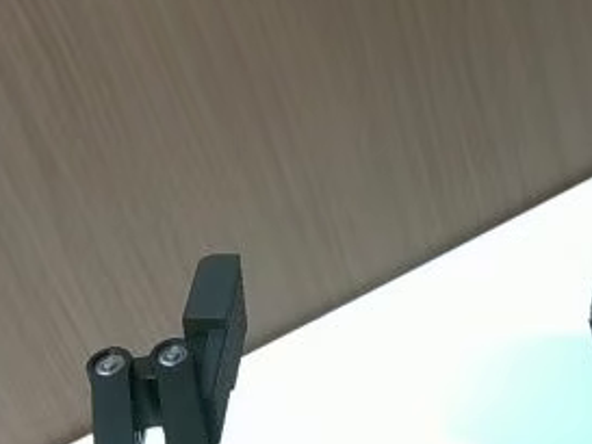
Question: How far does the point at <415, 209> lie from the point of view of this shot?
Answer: I'd say 433 mm.

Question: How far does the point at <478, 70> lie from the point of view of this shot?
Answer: I'd say 412 mm.

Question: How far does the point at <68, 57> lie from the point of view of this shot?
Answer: I'd say 347 mm.

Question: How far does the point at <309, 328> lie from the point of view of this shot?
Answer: I'd say 436 mm.

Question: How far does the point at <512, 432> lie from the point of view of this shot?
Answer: I'd say 339 mm.

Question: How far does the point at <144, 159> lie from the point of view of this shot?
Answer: I'd say 375 mm.

